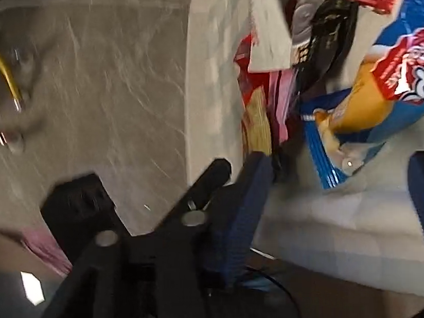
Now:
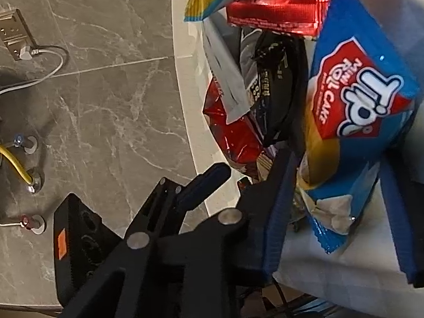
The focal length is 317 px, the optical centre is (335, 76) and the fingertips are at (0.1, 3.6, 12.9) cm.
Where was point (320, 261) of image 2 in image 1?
[320, 225]
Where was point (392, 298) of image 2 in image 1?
[389, 265]
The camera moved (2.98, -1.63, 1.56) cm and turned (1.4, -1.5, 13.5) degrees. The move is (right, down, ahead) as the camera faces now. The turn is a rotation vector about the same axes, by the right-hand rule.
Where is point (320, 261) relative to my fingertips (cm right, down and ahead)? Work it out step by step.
Match in image 1: (320, 225)
Lens distortion: large, but it mostly cancels out here
Without the rotation = (320, 225) rotated by (-1.4, 1.5, -13.5) degrees = (365, 233)
Shift in x = 365 - 320 = 45 px
Pixels from centre = 365 - 335 = 30 px
Depth = (focal length · move right - pixels from centre · move ahead) / shift = (317 · 2.98 - 30 · 1.56) / 45 = (944.66 - 46.8) / 45 = 897.86 / 45 = 20.0 cm
Right of the camera ≈ -1.1 cm
Down from the camera ≈ 13.4 cm
From the fingertips = (right, down, depth) - fingertips = (-1.1, 13.4, 20.0) - (0.1, 3.6, 12.9) = (-1.2, 9.8, 7.1) cm
Would the fingertips close on that exact spot? no
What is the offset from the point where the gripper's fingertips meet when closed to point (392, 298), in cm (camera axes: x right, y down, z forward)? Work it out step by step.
Match in image 1: (389, 265)
Lens distortion: too large to triangulate
Depth ≈ 13.4 cm
Right of the camera ≈ 3.0 cm
Down from the camera ≈ 11.6 cm
From the fingertips = (right, down, depth) - fingertips = (3.0, 11.6, 13.4) - (0.1, 3.6, 12.9) = (2.9, 8.0, 0.5) cm
Would the fingertips close on that exact spot? no
